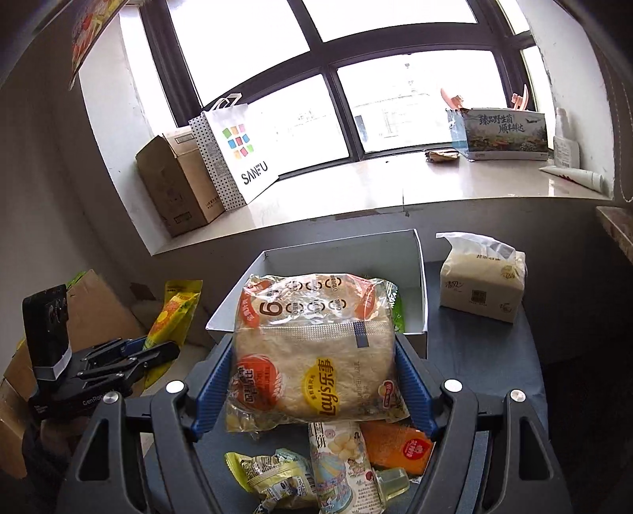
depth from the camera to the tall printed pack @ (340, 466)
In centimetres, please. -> about 18.2 centimetres
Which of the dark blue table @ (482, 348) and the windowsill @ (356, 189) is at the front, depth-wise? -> the dark blue table
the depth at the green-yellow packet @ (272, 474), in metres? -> about 0.185 metres
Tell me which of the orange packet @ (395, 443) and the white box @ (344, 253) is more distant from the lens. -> the white box
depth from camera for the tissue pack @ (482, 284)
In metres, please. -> about 0.281 metres
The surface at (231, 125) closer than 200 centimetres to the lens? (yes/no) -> yes
